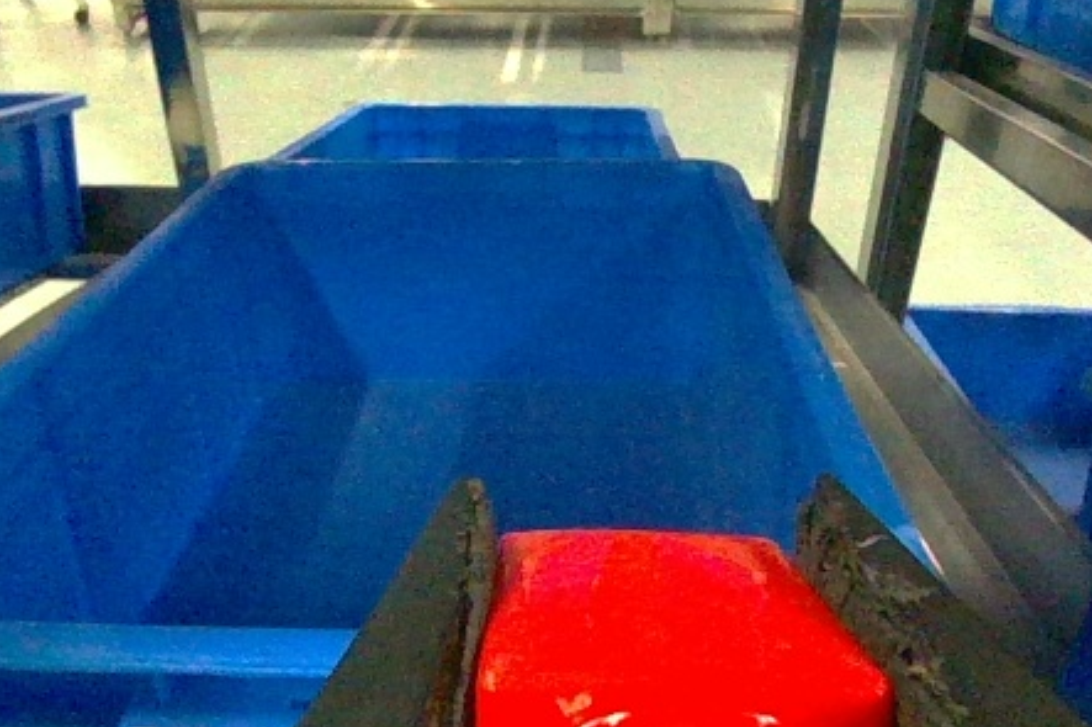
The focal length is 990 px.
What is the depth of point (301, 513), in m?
0.571
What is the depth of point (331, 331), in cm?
69.1
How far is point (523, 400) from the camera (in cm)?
68.3
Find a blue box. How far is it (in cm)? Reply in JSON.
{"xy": [373, 131], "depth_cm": 105.2}
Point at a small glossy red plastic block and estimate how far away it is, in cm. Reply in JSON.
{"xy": [684, 710], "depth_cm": 6.9}
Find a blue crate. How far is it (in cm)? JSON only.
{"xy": [262, 430], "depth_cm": 63.8}
